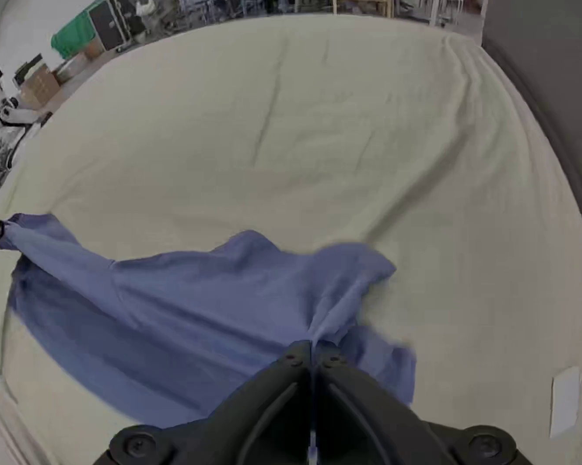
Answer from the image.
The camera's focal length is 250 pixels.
| range to pixel 448,208 | 26.2 cm |
| camera-to-pixel 99,263 distance | 29.7 cm |
| closest between pixel 167,46 and pixel 207,59 | Pixel 207,59 |
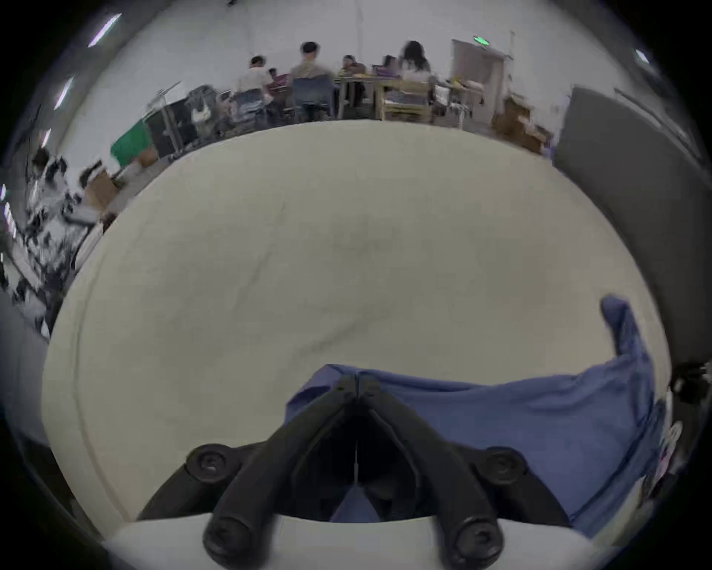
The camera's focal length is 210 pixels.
| range to pixel 478,160 | 44.5 cm |
| camera-to-pixel 347,153 distance | 42.8 cm |
| closest between pixel 436,200 and pixel 405,120 | Pixel 436,200 |
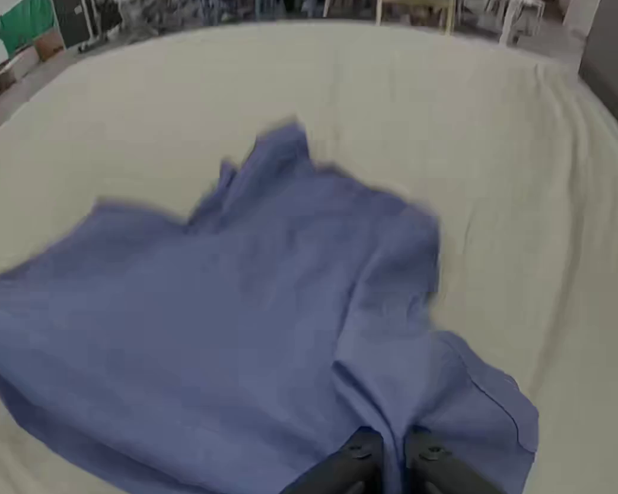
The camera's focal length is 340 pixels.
| range to pixel 159,159 | 44.9 cm |
| camera-to-pixel 470,320 distance | 24.8 cm |
| closest between pixel 419,110 and pixel 578,492 | Pixel 578,492 |
